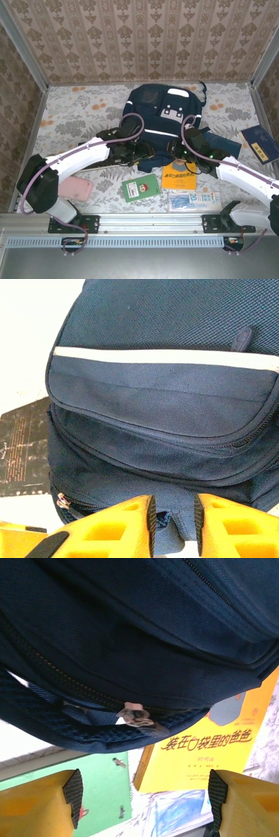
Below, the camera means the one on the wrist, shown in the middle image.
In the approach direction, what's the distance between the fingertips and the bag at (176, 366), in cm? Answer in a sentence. The forward distance from the fingertips along the gripper's pointing direction to the bag at (176, 366) is 9.2 centimeters.
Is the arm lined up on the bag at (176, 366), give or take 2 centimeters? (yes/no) No.
